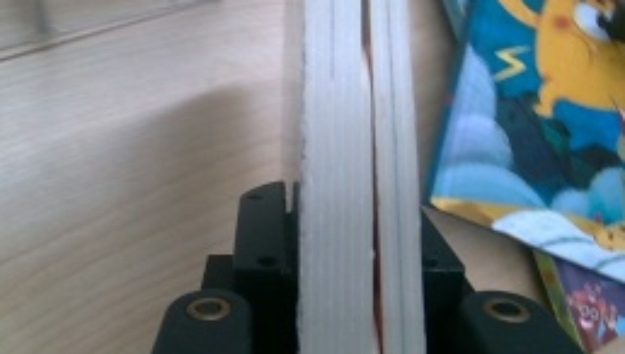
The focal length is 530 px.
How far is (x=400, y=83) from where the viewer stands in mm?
83

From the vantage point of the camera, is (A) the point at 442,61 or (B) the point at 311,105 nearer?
(B) the point at 311,105

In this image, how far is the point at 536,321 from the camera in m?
0.075

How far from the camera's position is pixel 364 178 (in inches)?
3.04

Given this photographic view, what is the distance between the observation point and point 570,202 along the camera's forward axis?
0.852 ft

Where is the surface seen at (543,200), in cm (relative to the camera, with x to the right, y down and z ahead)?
(10.7, 1.1, 25.3)

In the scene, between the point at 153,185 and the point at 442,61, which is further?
the point at 442,61

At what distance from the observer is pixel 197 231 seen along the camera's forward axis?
21.6 centimetres

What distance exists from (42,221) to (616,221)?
264 mm

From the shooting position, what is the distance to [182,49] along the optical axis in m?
0.225

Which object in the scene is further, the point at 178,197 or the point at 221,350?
the point at 178,197

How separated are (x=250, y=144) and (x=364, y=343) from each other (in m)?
0.168

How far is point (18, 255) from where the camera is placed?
0.618ft

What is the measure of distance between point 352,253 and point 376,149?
0.053ft

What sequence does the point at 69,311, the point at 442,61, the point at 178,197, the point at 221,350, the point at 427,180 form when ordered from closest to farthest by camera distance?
the point at 221,350, the point at 69,311, the point at 178,197, the point at 427,180, the point at 442,61

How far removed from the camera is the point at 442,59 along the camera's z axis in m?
0.278

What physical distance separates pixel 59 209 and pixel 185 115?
0.064 metres

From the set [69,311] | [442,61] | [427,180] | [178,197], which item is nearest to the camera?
[69,311]

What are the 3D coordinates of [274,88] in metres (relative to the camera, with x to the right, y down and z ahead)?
(-0.017, -0.039, 0.240)

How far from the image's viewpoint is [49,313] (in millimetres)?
189

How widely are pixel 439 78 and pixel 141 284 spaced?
17.6 centimetres

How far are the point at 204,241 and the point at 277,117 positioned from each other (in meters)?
0.064

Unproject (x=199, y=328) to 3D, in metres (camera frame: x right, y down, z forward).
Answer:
(-0.016, 0.021, 0.070)
